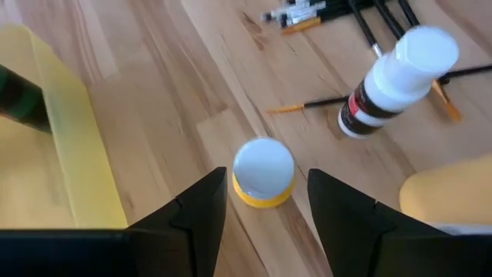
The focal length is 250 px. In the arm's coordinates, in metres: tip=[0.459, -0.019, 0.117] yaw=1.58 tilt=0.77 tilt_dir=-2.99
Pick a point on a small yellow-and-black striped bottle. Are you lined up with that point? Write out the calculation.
Small yellow-and-black striped bottle: at (263, 173)
Where the gripper would land, going straight down: (270, 184)
Offset right in the image: about -0.003 m
Offset up in the image: about 0.004 m
Image right, in the arm's axes = (cos(yaw), sin(yaw)) = (cos(1.58), sin(1.58)) = (-0.009, 1.000)
Image up, in the arm's axes = (-sin(yaw), cos(yaw)) = (-1.000, -0.009)
Move = offset right * image right + offset up * image up = -0.003 * (-0.009, 1.000) + 0.004 * (-1.000, -0.009) = (-0.004, -0.003) m
Target = tip + move = (0.459, -0.019) + (-0.004, -0.003) = (0.455, -0.022) m
Distance to move = sqrt((-0.004)^2 + (-0.003)^2) = 0.005 m
Lined up (within 0.02 m)? 0.005 < 0.02, so yes
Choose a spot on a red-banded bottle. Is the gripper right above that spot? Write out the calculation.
Red-banded bottle: at (392, 85)
Where the gripper would land, going straight down: (270, 184)
Offset right in the image: about 0.068 m
Offset up in the image: about 0.056 m
Image right, in the arm's axes = (cos(yaw), sin(yaw)) = (cos(1.58), sin(1.58)) = (-0.009, 1.000)
Image up, in the arm's axes = (-sin(yaw), cos(yaw)) = (-1.000, -0.009)
Move = offset right * image right + offset up * image up = 0.068 * (-0.009, 1.000) + 0.056 * (-1.000, -0.009) = (-0.057, 0.067) m
Target = tip + move = (0.459, -0.019) + (-0.057, 0.067) = (0.402, 0.048) m
Distance to move = sqrt((-0.057)^2 + 0.067^2) = 0.088 m
Lined up (within 0.02 m)? 0.088 >= 0.02, so no
